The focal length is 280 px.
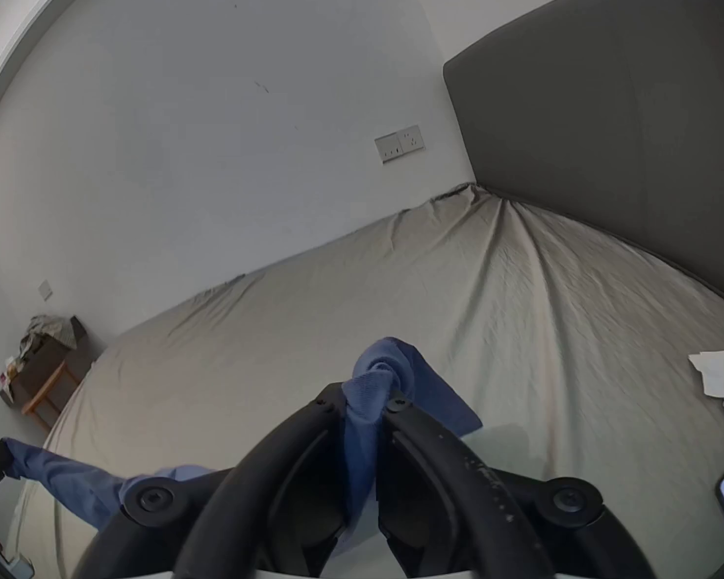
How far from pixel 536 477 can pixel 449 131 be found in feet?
3.503

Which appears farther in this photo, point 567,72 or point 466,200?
point 466,200

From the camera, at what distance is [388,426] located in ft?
0.271

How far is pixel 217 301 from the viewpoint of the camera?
3.144ft

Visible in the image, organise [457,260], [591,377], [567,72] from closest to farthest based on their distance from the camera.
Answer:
1. [591,377]
2. [567,72]
3. [457,260]

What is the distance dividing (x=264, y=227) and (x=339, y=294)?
538 mm

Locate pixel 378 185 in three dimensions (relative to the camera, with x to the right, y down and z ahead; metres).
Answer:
(0.062, -0.390, 0.995)

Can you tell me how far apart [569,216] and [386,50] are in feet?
2.739

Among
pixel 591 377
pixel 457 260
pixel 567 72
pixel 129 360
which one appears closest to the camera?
pixel 591 377

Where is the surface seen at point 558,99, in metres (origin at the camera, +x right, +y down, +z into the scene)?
(0.393, -0.368, 0.371)

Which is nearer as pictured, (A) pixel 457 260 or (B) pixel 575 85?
(B) pixel 575 85

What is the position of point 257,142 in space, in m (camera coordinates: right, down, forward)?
(-0.382, -0.525, 0.868)

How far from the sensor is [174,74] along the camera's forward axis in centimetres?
68.2

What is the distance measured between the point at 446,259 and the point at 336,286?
0.936 ft

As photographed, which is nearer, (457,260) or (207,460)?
(207,460)

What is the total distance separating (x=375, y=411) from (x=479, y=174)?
39.87 inches

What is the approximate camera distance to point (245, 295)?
0.905 metres

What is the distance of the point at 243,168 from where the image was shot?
907 millimetres

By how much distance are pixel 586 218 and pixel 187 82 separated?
52.57 inches

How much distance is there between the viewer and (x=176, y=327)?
2.968 feet

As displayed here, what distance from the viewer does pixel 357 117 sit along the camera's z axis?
2.845 ft

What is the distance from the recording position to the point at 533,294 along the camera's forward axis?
414 millimetres

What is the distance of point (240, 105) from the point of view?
79.4cm
